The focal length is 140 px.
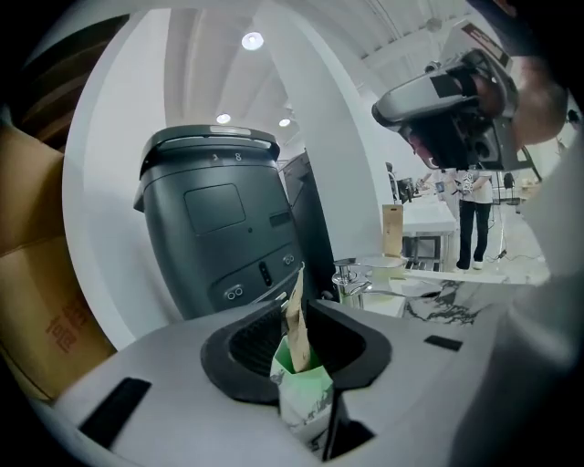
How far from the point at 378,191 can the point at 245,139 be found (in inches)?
18.31

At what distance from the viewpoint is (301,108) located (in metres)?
0.471

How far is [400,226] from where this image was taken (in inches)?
10.42

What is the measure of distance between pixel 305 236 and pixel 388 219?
0.655 meters

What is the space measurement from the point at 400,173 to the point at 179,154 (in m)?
5.779

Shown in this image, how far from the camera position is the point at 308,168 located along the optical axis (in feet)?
2.380

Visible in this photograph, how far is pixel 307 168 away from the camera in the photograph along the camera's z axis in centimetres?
73.9

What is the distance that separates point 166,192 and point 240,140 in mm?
272

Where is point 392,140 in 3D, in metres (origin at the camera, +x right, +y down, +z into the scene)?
(3.501, -3.220, 3.616)

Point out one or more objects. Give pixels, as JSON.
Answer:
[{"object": "green-and-white paper-wrapped toothbrush", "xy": [300, 384]}]

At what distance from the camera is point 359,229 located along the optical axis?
47.8 cm

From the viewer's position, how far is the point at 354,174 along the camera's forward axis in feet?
1.375

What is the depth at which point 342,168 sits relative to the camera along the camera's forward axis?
445 millimetres

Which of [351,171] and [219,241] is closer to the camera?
[219,241]

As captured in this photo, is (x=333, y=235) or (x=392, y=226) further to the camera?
(x=333, y=235)

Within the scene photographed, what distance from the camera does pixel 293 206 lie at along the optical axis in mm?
929

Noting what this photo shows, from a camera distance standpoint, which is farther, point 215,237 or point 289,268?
point 289,268

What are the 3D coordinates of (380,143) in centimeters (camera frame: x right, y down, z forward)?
(34.2, -34.9, 42.6)
